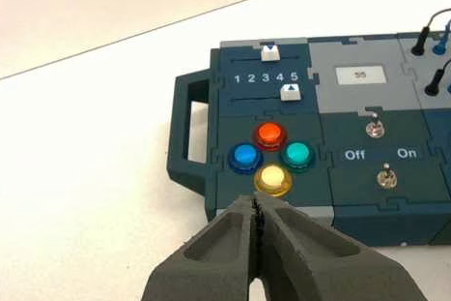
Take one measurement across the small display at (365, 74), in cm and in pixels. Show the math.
Real size: about 4.9 cm
Edges: (337, 76), (385, 74)
Apparent size = sqrt((385 - 337)^2 + (76 - 74)^2) = 48 px
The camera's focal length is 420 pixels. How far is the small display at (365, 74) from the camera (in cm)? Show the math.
Depth = focal length * real size / apparent size = 420 * 4.9 / 48 = 42.9 cm
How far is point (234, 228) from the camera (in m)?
0.108
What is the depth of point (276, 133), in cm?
39.6
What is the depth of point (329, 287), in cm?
7.7
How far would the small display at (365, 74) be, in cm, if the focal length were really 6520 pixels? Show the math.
Depth = focal length * real size / apparent size = 6520 * 4.9 / 48 = 665.6 cm
